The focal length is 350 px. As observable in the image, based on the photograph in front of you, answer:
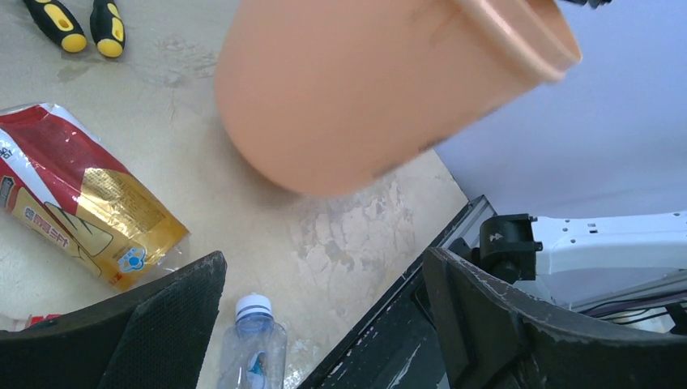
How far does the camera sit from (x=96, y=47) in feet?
1.189

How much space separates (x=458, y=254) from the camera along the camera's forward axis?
1.932 ft

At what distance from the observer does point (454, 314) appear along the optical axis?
0.114m

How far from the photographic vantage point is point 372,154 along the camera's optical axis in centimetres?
26.5

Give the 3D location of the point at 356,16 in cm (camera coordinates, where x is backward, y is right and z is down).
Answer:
(-20.2, 0.5, -10.6)

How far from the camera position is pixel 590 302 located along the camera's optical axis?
70.8 centimetres

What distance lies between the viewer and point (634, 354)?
0.048m

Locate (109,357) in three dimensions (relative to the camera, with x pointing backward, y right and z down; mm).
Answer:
(-69, -48, 32)

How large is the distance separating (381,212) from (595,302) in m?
0.517

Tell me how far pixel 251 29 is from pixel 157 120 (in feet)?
0.584

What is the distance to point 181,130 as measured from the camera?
1.247 feet

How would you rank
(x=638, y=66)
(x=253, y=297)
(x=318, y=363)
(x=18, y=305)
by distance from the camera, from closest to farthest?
(x=18, y=305) < (x=253, y=297) < (x=318, y=363) < (x=638, y=66)

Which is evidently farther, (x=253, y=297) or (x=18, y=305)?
(x=253, y=297)

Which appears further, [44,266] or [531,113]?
[531,113]

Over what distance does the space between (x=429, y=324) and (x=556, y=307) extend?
1.365 feet

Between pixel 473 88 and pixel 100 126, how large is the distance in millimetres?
333

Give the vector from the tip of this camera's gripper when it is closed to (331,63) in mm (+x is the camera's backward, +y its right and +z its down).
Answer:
(-76, -3, -111)

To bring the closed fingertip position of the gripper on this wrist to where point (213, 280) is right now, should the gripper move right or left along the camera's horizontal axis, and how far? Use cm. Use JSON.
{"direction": "left", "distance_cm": 4.2}

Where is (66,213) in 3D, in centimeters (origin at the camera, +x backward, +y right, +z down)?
(-22.5, -18.5, 1.0)

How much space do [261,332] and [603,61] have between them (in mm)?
675

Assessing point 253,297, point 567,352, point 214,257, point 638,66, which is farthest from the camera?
point 638,66

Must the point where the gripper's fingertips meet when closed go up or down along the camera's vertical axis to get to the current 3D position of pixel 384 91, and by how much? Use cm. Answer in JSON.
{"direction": "up", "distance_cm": 9.1}

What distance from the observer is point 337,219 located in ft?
1.535

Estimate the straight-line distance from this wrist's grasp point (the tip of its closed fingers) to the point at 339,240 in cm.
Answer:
30.7

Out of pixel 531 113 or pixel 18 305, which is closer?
pixel 18 305

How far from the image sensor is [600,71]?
0.587 m

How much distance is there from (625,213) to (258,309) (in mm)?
674
